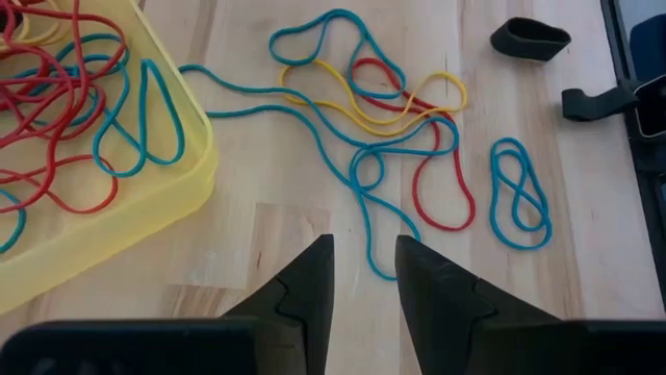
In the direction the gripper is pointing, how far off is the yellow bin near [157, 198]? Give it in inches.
Approx. 0.9 in.
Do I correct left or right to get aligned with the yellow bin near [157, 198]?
Left.
